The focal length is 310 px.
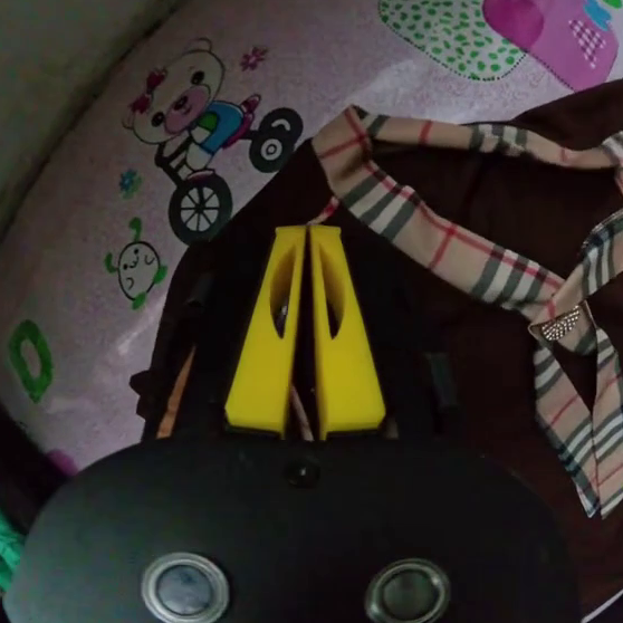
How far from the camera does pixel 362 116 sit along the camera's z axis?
0.197 meters

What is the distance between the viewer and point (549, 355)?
0.198m

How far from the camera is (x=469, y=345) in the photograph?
0.708 ft

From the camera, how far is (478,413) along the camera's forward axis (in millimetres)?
222

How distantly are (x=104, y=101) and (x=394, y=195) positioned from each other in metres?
0.334

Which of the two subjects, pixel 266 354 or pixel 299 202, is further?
pixel 299 202

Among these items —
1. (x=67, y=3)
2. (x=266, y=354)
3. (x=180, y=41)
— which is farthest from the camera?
(x=180, y=41)

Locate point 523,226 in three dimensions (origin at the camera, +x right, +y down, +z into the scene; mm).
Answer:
(156, -53, 194)

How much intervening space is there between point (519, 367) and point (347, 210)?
17.6 centimetres

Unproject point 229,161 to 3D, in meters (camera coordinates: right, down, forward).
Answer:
(-0.067, -0.121, 0.229)

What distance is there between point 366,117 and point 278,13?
154mm

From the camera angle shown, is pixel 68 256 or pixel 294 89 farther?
pixel 68 256

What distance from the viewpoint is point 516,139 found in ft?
0.558

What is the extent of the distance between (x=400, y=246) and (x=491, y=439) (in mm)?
171

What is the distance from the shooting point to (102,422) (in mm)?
288

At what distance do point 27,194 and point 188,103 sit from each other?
275mm

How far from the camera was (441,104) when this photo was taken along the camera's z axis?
0.191 meters

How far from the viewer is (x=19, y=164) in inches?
9.75

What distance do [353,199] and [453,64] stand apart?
0.479 ft

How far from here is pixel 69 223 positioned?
27.1 cm

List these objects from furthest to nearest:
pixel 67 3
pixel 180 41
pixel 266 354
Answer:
pixel 180 41 → pixel 67 3 → pixel 266 354

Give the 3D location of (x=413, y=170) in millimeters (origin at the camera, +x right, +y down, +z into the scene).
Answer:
(75, -98, 202)

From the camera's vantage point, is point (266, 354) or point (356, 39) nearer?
point (266, 354)
